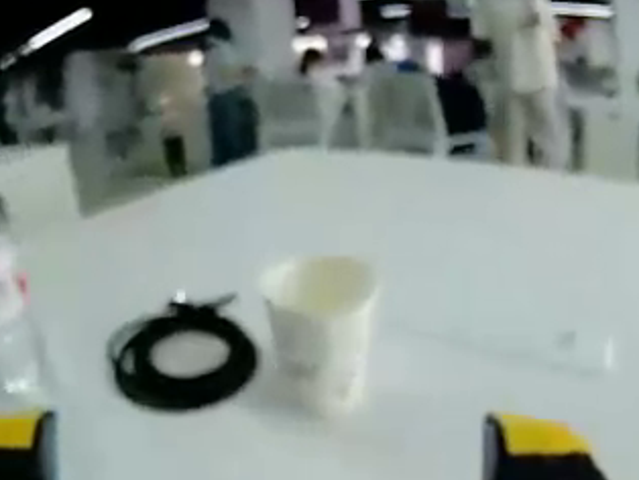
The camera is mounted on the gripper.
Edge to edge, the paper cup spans 2.1 inches.
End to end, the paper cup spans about 3.9 inches.
